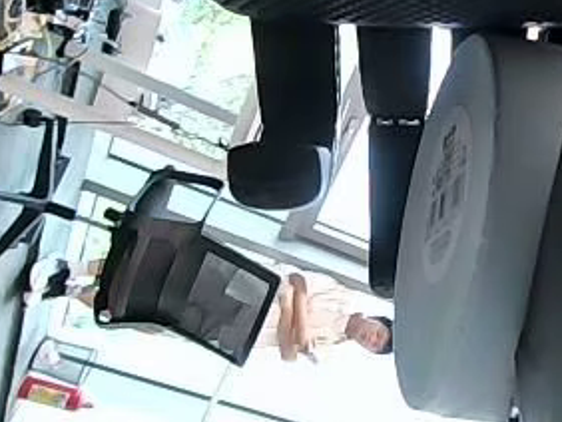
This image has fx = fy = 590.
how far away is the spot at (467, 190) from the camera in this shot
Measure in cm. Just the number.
7.8
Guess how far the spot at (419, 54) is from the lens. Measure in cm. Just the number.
14.0
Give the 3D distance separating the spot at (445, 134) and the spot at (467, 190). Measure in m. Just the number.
0.021
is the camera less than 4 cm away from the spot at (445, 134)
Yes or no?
no
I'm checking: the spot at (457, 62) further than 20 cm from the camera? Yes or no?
no
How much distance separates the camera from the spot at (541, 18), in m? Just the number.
0.084
